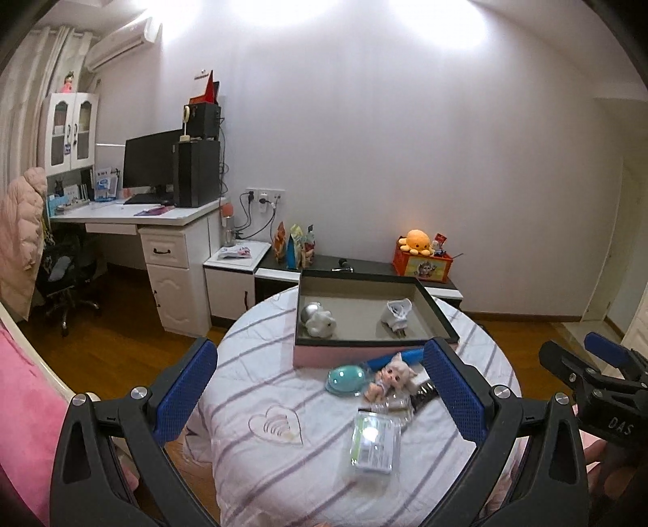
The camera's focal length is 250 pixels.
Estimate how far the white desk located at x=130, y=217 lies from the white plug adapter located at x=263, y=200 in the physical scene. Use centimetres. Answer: 80.5 cm.
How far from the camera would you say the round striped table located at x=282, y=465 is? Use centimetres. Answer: 21.5 cm.
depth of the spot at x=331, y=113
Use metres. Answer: 1.247 m.
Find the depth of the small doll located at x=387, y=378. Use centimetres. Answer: 31.2 cm.
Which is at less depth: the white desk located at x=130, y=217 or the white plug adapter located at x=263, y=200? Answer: The white desk.
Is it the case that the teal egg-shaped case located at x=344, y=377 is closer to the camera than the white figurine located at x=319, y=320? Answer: Yes.
